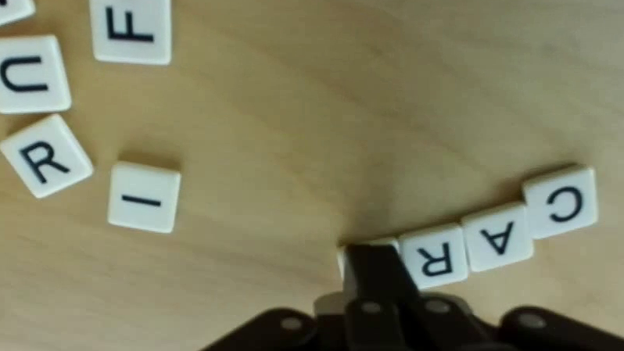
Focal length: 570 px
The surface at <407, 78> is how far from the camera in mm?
I'd estimate 154 mm.
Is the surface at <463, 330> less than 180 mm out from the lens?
yes
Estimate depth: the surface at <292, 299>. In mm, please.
180 mm, roughly.
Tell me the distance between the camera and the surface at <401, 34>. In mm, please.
Somewhere near 150 mm.
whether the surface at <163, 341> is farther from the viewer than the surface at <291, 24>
yes
